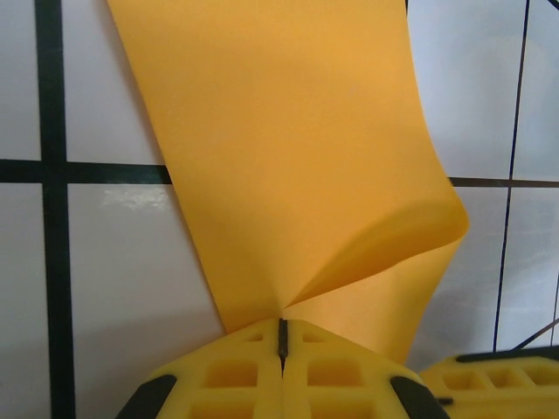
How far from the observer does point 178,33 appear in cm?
7.2

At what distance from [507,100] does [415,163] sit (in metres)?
0.085

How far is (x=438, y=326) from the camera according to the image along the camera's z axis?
15.0 cm

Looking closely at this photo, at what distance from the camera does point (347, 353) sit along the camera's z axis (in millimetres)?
72

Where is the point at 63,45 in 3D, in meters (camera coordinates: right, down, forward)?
(-0.038, -0.030, 0.061)

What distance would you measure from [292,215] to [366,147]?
35mm

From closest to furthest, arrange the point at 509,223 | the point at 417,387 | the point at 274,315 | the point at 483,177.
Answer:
the point at 417,387 < the point at 274,315 < the point at 483,177 < the point at 509,223

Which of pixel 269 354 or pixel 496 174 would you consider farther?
pixel 496 174

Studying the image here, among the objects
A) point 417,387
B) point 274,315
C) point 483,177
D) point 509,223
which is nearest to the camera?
point 417,387

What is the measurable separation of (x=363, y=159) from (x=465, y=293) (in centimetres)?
9.9

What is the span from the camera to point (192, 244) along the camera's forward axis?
7.9 centimetres

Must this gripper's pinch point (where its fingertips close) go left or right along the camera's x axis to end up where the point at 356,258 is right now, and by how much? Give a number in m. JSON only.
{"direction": "right", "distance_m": 0.023}

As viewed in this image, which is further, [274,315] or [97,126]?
[274,315]

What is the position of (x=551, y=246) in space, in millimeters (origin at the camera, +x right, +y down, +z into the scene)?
(182, 23, 228)

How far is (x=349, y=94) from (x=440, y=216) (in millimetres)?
66

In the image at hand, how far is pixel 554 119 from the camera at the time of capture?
0.677 ft

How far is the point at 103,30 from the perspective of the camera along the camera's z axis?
6.4 cm

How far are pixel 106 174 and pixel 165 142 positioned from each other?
0.043 feet

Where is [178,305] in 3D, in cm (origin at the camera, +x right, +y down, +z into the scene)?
(-2.3, 2.1, 7.9)

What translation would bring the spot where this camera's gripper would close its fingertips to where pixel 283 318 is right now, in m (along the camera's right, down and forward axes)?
(0.000, -0.005, 0.002)

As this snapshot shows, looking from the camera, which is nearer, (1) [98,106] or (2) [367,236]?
(1) [98,106]

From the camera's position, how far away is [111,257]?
0.069 m

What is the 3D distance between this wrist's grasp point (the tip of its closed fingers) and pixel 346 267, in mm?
29

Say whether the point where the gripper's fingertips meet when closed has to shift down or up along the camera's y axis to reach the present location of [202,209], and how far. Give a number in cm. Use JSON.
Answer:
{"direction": "up", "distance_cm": 3.5}

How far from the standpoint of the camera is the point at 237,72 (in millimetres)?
80

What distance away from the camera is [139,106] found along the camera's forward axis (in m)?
0.070
